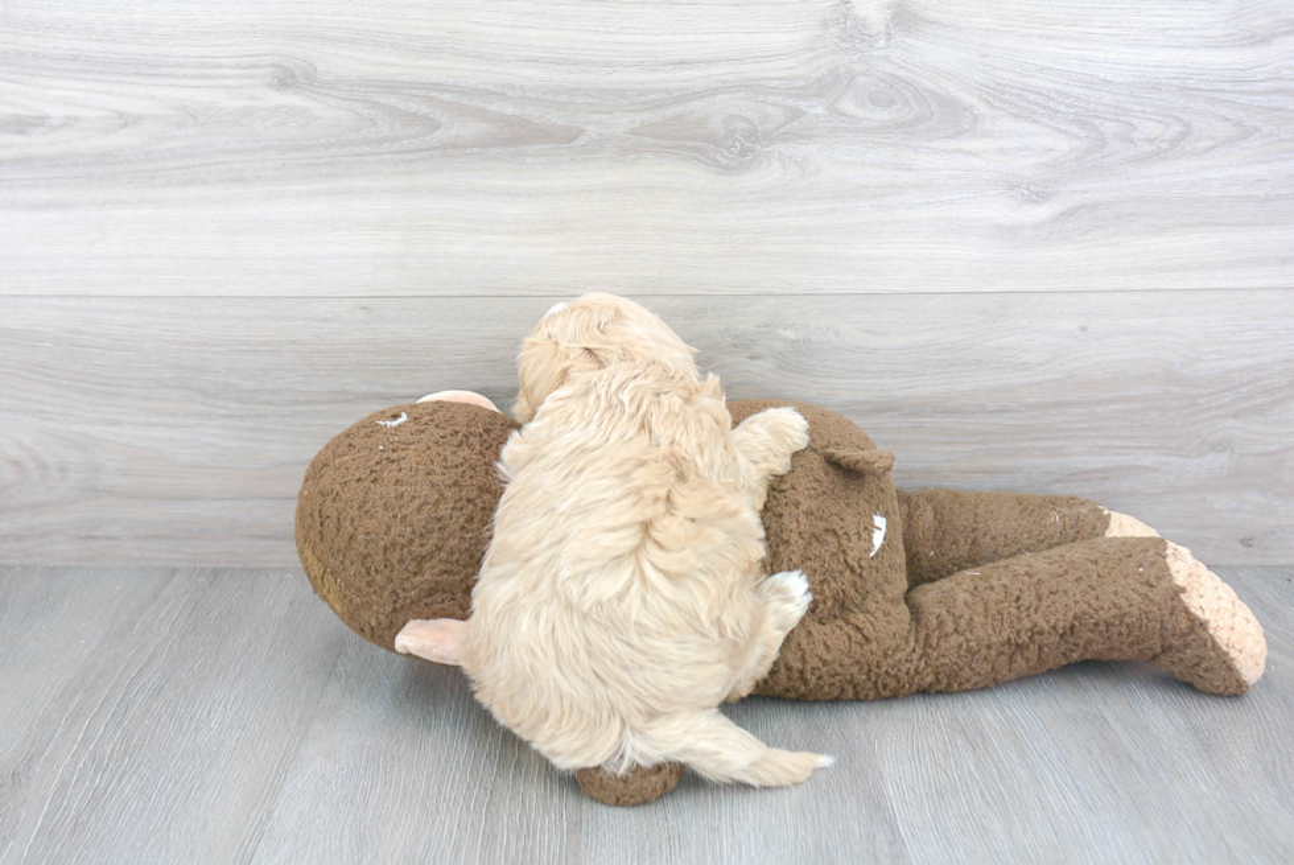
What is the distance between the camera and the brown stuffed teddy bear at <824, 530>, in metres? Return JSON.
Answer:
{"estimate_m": 0.712}
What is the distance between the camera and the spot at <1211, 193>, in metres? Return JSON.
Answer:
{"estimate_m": 0.812}
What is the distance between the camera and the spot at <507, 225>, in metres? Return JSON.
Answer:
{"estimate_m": 0.814}
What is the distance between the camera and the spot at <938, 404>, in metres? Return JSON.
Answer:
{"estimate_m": 0.856}
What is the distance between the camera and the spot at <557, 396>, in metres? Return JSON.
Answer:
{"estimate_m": 0.659}
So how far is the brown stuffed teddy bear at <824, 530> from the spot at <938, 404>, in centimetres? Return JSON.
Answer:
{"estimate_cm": 19.5}
